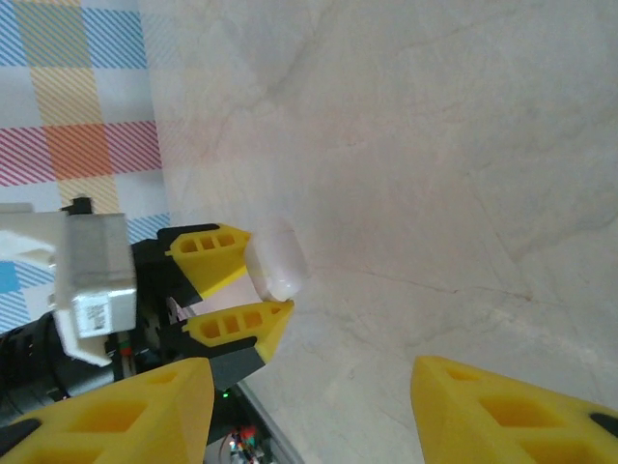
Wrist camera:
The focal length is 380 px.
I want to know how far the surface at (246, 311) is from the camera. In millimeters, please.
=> 213 millimeters
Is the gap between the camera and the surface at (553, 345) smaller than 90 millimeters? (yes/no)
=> no
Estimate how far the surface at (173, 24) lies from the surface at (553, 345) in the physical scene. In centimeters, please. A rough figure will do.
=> 50 centimeters
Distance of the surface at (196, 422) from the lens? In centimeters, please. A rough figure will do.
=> 8 centimeters
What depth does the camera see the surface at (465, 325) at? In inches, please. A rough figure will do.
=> 7 inches
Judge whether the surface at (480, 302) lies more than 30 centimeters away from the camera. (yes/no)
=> no
